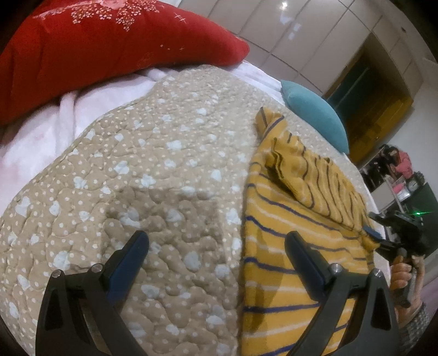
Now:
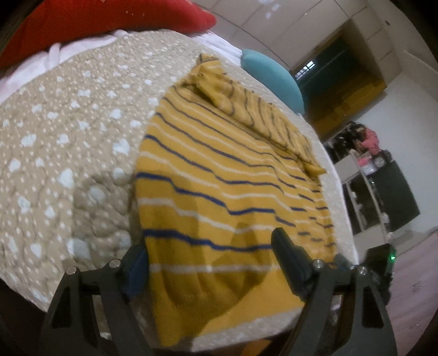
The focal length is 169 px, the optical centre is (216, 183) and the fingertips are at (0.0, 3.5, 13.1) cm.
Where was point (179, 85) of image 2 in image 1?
[256, 177]
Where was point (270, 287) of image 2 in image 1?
out of view
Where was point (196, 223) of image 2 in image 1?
out of view
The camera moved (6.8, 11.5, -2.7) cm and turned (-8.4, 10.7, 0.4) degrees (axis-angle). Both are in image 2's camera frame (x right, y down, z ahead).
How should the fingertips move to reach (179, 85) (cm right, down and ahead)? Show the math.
In image 1: (256, 177)
Lens distortion: too large to triangulate
Depth by eye ≈ 22.4 cm
Right of the camera ≈ -5.7 cm
Down from the camera ≈ -15.0 cm
Offset = (right, down, depth) - fingertips = (-5.7, -15.0, 22.4) - (0.0, 3.5, 13.1) = (-5.7, -18.5, 9.3) cm
Between the fingers? no
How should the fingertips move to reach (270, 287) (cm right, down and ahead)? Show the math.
In image 1: out of view, so can't triangulate
Depth by eye ≈ 12.7 cm
Right of the camera ≈ 4.9 cm
Down from the camera ≈ 9.4 cm
Offset = (right, down, depth) - fingertips = (4.9, 9.4, 12.7) - (0.0, 3.5, 13.1) = (4.9, 5.9, -0.4) cm
Between the fingers? no
